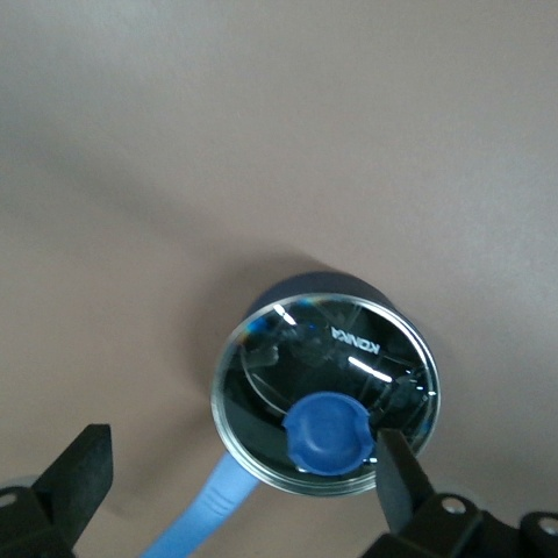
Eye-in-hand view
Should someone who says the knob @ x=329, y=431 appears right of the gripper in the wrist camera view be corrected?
no
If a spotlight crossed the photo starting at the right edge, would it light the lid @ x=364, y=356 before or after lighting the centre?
before
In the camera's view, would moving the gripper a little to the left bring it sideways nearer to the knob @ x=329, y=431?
no
